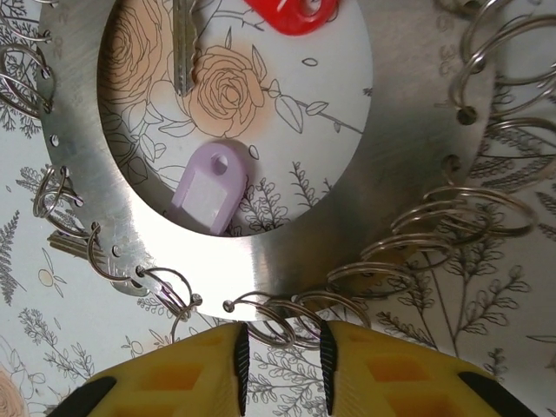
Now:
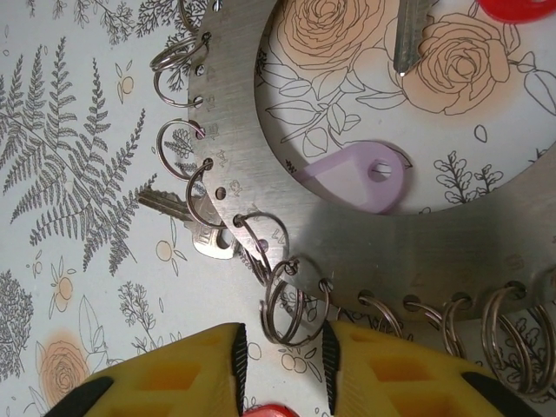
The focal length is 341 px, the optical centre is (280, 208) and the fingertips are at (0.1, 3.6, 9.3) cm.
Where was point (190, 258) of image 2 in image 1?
[69, 281]
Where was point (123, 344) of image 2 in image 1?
[37, 360]
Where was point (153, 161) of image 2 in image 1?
[11, 198]
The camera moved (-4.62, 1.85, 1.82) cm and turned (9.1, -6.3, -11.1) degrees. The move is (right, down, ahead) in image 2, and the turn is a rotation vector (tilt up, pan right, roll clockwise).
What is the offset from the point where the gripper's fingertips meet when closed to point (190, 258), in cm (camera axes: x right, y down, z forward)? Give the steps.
In image 1: (69, 281)
Lens distortion: small
With the camera's turn undone = (69, 281) rotated by (-9.1, 6.3, 11.1) degrees = (96, 295)
Parallax in x = 96 − 190 = -94 px
Pixels from centre = 96 − 280 = -184 px
Depth = (focal length × move right − pixels from centre × move ahead) ÷ parallax = (341 × (-4.62) − (-184) × 1.82) ÷ (-94) = (-1575.42 − (-334.88)) ÷ (-94) = -1240.54 ÷ (-94) = 13.2 cm
Right of the camera = (x − centre x) × depth ÷ focal length = (190 − 280) × 13.2 ÷ 341 = -3.5 cm
Down from the camera = (y − centre y) × depth ÷ focal length = (258 − 208) × 13.2 ÷ 341 = 1.9 cm
Offset = (right, down, depth) − fingertips = (-3.5, 1.9, 13.2) − (0.1, 3.6, 9.3) = (-3.6, -1.7, 3.9) cm
Between the fingers? no
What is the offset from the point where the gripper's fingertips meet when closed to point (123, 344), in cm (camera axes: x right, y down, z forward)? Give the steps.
In image 1: (37, 360)
Lens distortion: small
With the camera's turn undone = (37, 360) rotated by (-9.1, 6.3, 11.1) degrees = (45, 367)
Parallax in x = 45 − 123 = -78 px
Pixels from centre = 45 − 280 = -235 px
Depth = (focal length × move right − pixels from centre × move ahead) ÷ parallax = (341 × (-4.62) − (-235) × 1.82) ÷ (-78) = (-1575.42 − (-427.7)) ÷ (-78) = -1147.72 ÷ (-78) = 14.7 cm
Right of the camera ≈ -6.9 cm
Down from the camera ≈ 6.0 cm
Offset = (right, down, depth) − fingertips = (-6.9, 6.0, 14.7) − (0.1, 3.6, 9.3) = (-7.0, 2.4, 5.4) cm
Between the fingers? no
